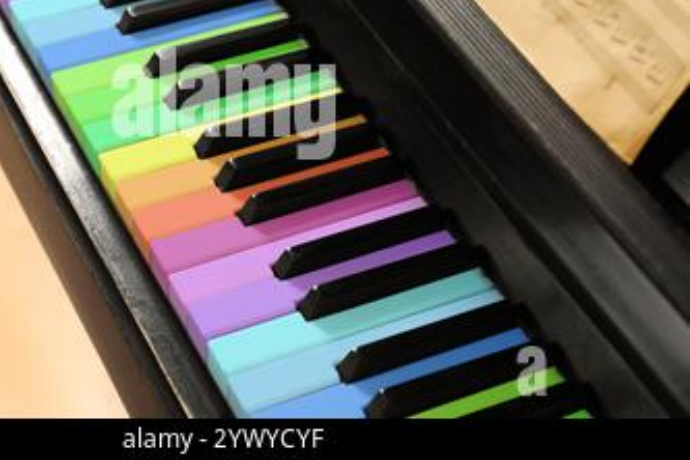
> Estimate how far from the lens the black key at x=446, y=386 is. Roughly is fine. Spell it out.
ninety-nine centimetres
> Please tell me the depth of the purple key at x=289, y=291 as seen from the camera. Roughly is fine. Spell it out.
one hundred three centimetres
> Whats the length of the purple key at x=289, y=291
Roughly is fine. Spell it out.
thirteen centimetres
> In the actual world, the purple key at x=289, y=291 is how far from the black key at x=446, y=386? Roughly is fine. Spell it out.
nine centimetres
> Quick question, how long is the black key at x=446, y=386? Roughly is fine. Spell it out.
nine centimetres
